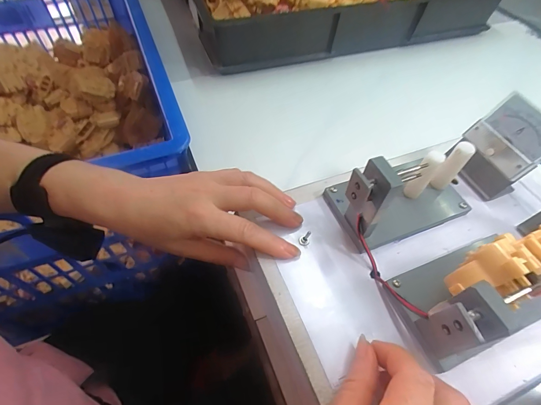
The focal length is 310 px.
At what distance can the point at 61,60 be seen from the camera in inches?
35.64

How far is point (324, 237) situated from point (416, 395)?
5.24 inches

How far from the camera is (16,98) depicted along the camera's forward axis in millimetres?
774

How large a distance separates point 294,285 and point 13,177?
26.5 centimetres

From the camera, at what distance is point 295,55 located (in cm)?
52.3

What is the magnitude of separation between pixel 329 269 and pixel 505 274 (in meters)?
0.12

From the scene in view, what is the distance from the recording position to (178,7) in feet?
2.11

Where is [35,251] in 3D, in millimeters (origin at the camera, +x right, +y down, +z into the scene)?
(-343, 72, 455)

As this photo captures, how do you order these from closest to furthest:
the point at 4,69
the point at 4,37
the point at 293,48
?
the point at 293,48 < the point at 4,69 < the point at 4,37

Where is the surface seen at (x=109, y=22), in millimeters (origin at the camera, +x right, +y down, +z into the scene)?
(-449, -503, 868)

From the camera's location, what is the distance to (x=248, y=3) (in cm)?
49.4

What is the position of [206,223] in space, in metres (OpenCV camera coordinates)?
(-0.051, 0.017, 0.249)

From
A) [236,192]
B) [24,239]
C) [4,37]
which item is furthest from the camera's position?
[4,37]

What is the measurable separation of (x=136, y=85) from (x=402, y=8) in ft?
2.06

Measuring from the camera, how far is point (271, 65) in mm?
517

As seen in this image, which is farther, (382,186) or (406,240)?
(406,240)

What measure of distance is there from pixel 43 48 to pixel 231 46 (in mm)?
748

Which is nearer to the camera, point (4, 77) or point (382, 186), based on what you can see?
point (382, 186)

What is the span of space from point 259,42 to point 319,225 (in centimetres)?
34.3

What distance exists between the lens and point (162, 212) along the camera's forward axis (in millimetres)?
254

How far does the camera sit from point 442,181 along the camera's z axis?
11.41 inches

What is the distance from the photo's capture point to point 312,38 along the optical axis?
0.51 metres

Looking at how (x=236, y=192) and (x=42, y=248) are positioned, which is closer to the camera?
(x=236, y=192)
